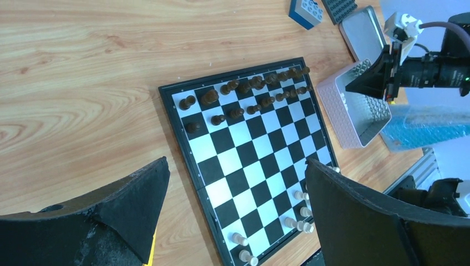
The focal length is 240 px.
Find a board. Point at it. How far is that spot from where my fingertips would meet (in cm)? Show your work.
Where the fingertips would meet: pixel (237, 163), depth ≈ 14.9 cm
Board: pixel (245, 154), depth ≈ 40.1 cm
Forward = object depth − fingertip depth = 40.1 − 14.9 = 25.2 cm
Right of the fingertips ≈ 1.2 cm
Down from the fingertips ≈ 1.5 cm
Distance = √(forward² + right² + down²) = √(25.2² + 1.2² + 1.5²) = 25.3 cm
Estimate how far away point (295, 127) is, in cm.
46.8
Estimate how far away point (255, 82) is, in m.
0.37
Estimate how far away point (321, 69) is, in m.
0.57
